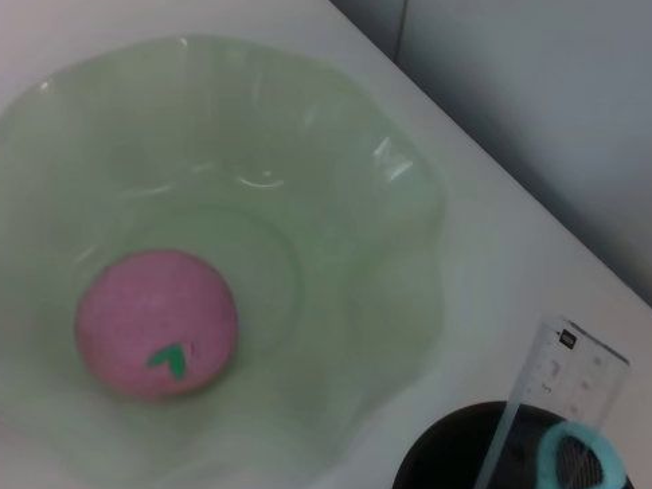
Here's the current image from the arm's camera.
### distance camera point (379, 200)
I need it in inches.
Estimated at 15.3 inches.

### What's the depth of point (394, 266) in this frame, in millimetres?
About 382 millimetres from the camera.

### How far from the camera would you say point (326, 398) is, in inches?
Roughly 14.7 inches from the viewpoint.

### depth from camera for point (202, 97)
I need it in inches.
I'd say 16.0 inches.

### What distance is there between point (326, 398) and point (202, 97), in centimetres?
~16.0 centimetres

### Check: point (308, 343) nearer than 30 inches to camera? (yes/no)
yes

